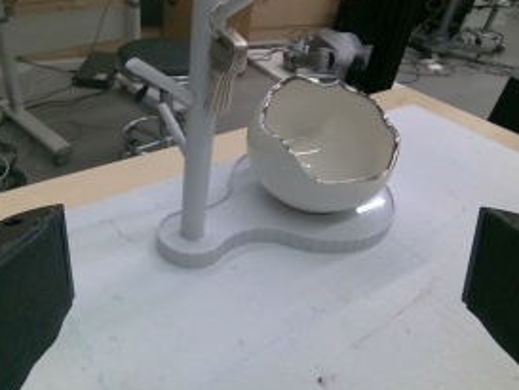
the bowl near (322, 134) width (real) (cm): 12.4
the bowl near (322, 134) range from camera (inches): 16.7
